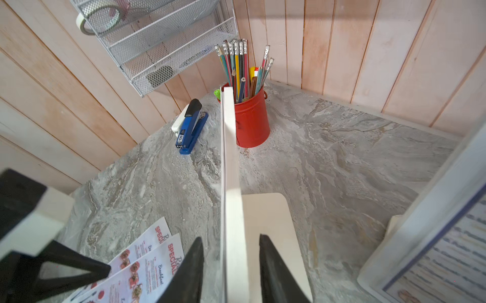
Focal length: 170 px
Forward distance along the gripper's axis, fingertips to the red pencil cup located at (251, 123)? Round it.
It's 11in.
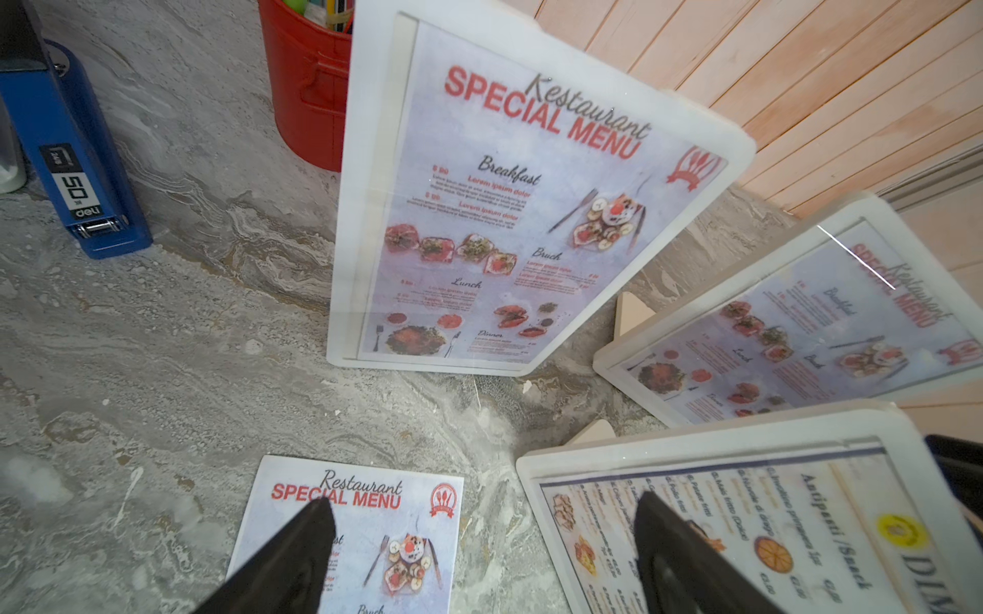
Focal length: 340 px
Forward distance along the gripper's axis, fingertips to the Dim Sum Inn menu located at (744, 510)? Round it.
It's 2in.
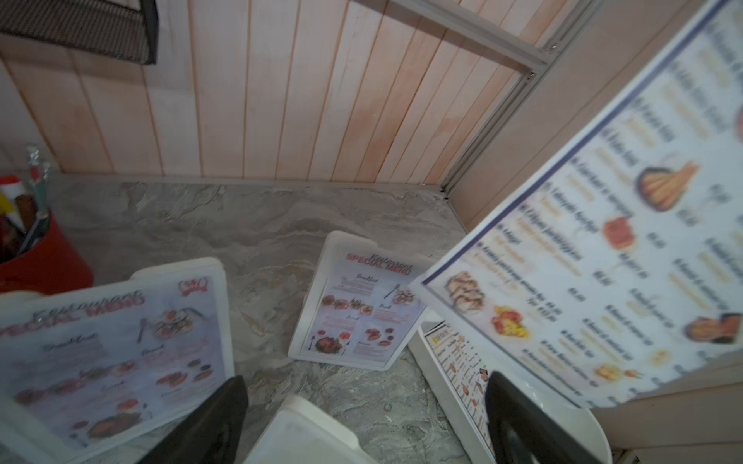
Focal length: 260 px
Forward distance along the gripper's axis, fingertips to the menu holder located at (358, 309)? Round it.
It's 8in.
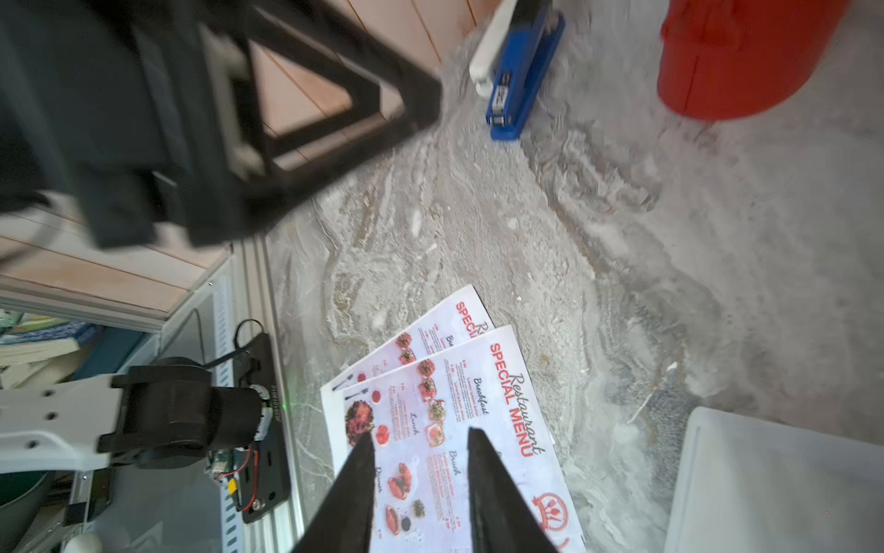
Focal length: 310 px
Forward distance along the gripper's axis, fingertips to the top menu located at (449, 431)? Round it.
It's 5in.
